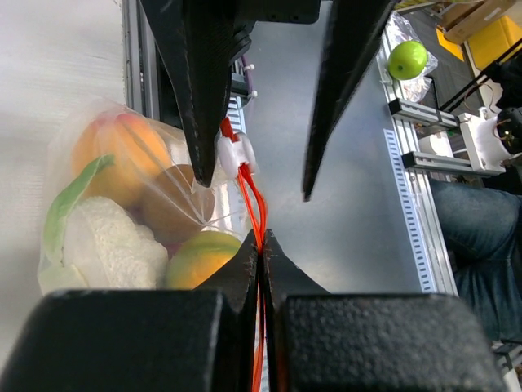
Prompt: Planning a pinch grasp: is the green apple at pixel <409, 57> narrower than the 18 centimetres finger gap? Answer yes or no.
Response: Yes

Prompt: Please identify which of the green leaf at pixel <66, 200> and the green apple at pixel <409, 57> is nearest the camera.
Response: The green leaf

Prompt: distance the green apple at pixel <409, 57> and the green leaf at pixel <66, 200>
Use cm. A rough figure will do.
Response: 71 centimetres

